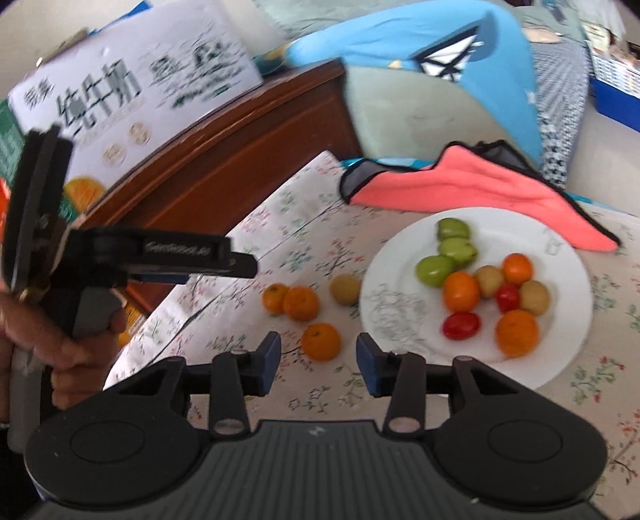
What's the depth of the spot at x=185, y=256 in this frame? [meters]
0.151 metres
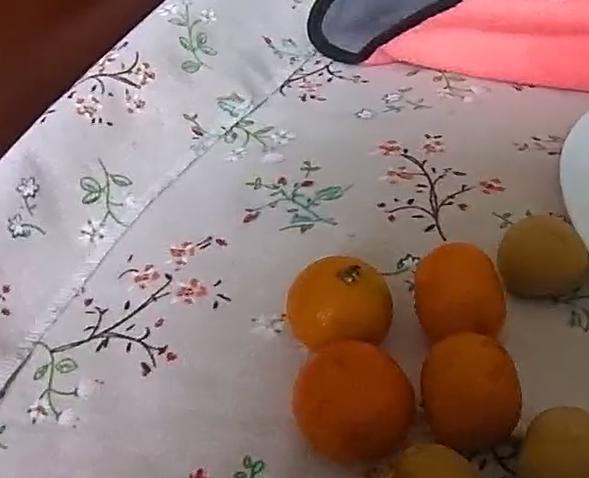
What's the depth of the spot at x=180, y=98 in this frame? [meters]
0.290 metres
